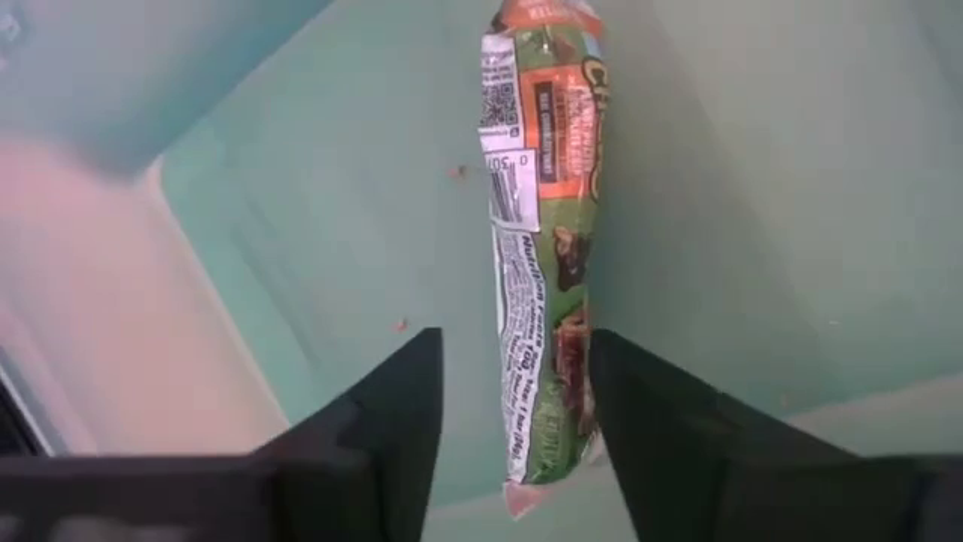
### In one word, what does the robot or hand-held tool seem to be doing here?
Grasping

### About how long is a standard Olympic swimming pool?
50 metres

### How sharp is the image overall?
Somewhat soft and blurry

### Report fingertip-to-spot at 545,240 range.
~2.7 cm

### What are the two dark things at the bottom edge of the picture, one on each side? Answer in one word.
Fingers

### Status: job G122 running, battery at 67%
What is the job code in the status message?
The job code is G122.

